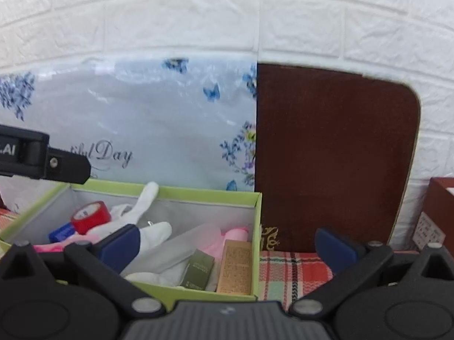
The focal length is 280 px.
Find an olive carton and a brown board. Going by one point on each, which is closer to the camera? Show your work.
Olive carton: pixel (198, 270), depth: about 26.0 cm
Brown board: pixel (333, 157), depth: about 31.6 cm
Compare the depths: 26.0 < 31.6
Answer: olive carton
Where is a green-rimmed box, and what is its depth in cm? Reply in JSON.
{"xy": [167, 192], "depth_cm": 34.0}
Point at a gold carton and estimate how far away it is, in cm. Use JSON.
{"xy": [235, 266], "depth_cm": 24.8}
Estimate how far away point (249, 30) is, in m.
0.299
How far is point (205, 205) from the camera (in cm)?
34.0
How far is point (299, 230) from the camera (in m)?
0.354
